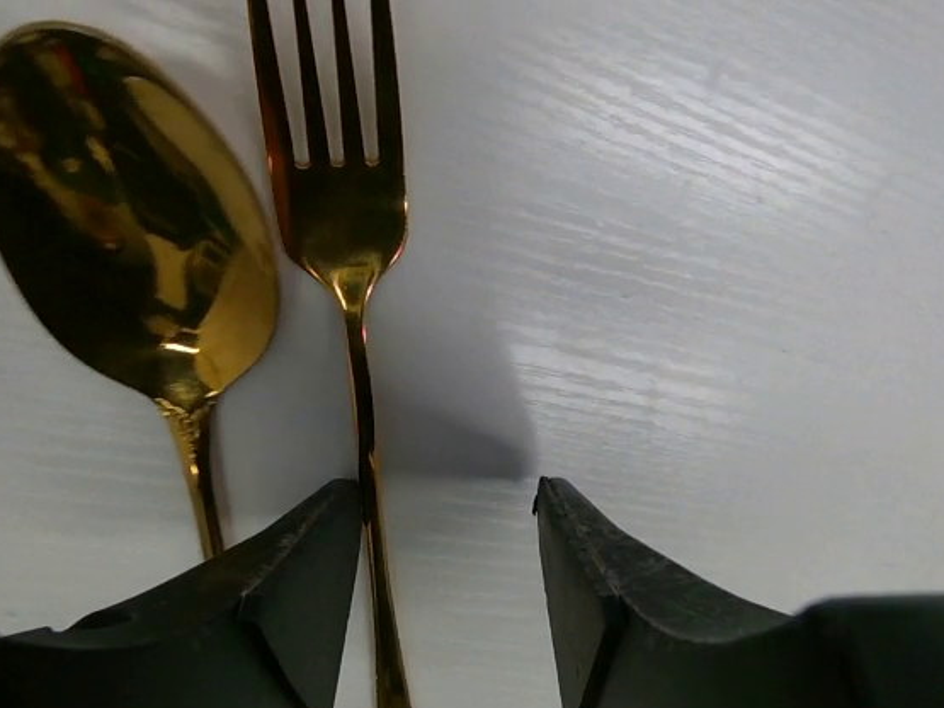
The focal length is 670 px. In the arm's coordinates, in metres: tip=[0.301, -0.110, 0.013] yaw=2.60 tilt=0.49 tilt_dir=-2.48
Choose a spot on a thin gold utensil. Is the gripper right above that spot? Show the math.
Thin gold utensil: pixel (123, 210)
Where the gripper would land: (447, 485)
Offset right in the image: about -0.049 m
Offset up in the image: about 0.065 m
Image right, in the arm's axes = (cos(yaw), sin(yaw)) = (cos(2.60), sin(2.60)) = (-0.857, 0.516)
Image up, in the arm's axes = (-sin(yaw), cos(yaw)) = (-0.516, -0.857)
Move = offset right * image right + offset up * image up = -0.049 * (-0.857, 0.516) + 0.065 * (-0.516, -0.857) = (0.008, -0.081) m
New position = tip + move = (0.301, -0.110) + (0.008, -0.081) = (0.309, -0.191) m
Distance to move = sqrt(0.008^2 + (-0.081)^2) = 0.081 m
Lined up (within 0.02 m)? 0.081 >= 0.02, so no
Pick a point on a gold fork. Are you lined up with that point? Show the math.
Gold fork: pixel (342, 211)
Where the gripper would land: (447, 485)
Offset right in the image: about -0.018 m
Offset up in the image: about 0.061 m
Image right, in the arm's axes = (cos(yaw), sin(yaw)) = (cos(2.60), sin(2.60)) = (-0.857, 0.516)
Image up, in the arm's axes = (-sin(yaw), cos(yaw)) = (-0.516, -0.857)
Move = offset right * image right + offset up * image up = -0.018 * (-0.857, 0.516) + 0.061 * (-0.516, -0.857) = (-0.016, -0.062) m
New position = tip + move = (0.301, -0.110) + (-0.016, -0.062) = (0.285, -0.172) m
Distance to move = sqrt((-0.016)^2 + (-0.062)^2) = 0.064 m
Lined up (within 0.02 m)? 0.064 >= 0.02, so no
